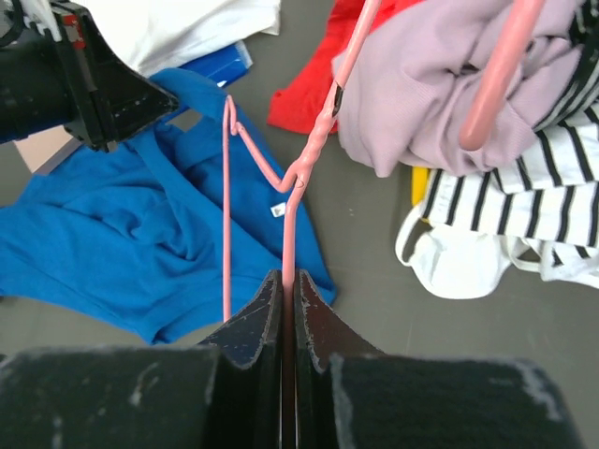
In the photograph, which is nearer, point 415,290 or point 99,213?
point 415,290

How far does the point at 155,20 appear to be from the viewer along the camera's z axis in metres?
0.414

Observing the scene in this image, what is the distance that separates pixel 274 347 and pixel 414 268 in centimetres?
28.4

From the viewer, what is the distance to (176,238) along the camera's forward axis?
394mm

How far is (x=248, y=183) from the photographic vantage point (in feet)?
1.259

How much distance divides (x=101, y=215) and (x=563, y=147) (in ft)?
1.516

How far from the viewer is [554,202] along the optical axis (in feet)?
0.848

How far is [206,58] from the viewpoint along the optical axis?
43.7 cm

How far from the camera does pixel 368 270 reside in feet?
1.207

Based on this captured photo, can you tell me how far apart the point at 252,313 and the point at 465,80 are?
0.248 m

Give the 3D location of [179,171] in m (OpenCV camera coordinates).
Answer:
(-0.123, -0.057, 0.373)

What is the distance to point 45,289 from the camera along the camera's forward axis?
444mm

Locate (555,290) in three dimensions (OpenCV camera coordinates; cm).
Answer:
(22.8, 5.6, 32.3)

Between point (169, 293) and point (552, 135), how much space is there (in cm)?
37.6

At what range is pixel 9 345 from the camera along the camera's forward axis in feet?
1.537

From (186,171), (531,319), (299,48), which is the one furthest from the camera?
(299,48)

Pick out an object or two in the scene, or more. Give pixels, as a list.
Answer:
- hanger [290,215]

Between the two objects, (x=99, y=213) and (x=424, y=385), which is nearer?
(x=424, y=385)
